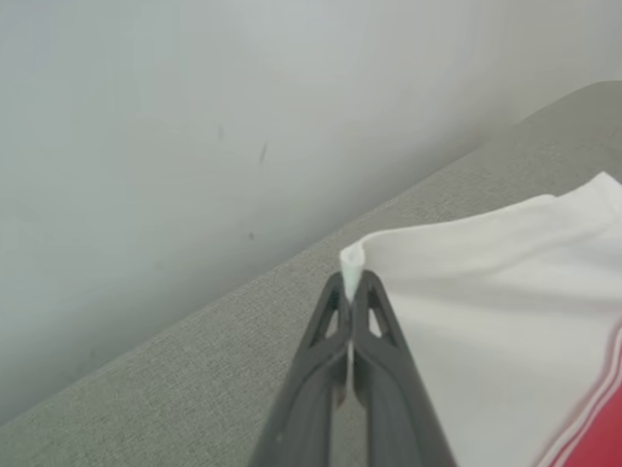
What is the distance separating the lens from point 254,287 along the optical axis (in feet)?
0.925

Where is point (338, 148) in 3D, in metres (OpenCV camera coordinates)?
(0.029, -0.086, 0.429)

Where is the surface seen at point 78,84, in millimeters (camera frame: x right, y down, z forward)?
(-134, -85, 255)

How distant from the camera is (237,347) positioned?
0.808 feet

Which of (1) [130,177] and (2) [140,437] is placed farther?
(1) [130,177]

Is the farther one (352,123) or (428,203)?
(352,123)

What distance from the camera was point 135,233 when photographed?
13.11 inches

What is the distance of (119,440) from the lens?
208 millimetres

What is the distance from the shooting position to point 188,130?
315 mm

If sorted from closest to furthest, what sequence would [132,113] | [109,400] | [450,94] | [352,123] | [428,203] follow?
[109,400]
[132,113]
[428,203]
[352,123]
[450,94]

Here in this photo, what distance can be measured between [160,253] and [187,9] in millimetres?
185

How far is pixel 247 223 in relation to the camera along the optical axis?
1.324 feet

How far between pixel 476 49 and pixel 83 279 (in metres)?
0.472

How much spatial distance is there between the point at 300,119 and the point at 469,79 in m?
0.258

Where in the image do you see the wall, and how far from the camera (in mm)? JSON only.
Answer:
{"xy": [55, 120], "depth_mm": 257}

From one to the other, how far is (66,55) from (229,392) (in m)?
0.206

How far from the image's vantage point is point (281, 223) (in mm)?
435

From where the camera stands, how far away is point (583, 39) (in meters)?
0.625
